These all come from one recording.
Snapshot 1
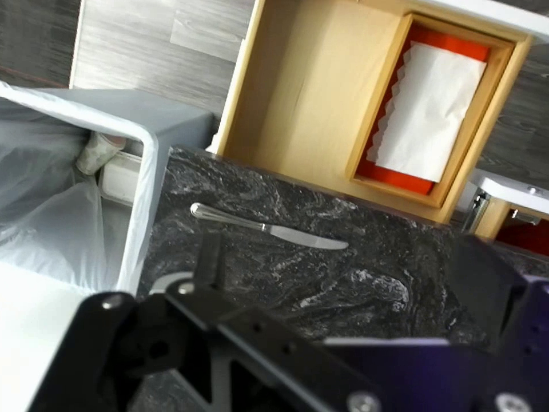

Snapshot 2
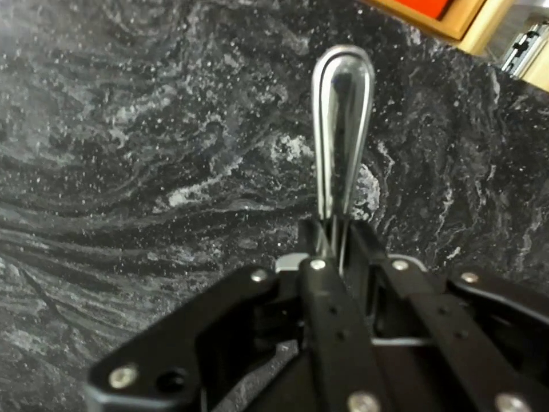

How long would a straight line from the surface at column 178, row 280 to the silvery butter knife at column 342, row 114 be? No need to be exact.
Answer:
about 25 centimetres
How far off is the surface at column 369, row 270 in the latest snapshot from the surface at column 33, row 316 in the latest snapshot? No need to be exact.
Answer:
about 35 centimetres
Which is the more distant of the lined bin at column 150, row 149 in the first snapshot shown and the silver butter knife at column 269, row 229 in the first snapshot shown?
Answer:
the lined bin
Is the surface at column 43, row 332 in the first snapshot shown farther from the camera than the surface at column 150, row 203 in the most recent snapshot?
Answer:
yes
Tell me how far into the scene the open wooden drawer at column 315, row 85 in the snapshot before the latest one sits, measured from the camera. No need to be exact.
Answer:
about 69 centimetres
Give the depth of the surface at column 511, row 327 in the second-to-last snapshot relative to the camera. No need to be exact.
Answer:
about 10 centimetres
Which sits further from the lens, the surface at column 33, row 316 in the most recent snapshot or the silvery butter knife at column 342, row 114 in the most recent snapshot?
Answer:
the surface at column 33, row 316 in the most recent snapshot
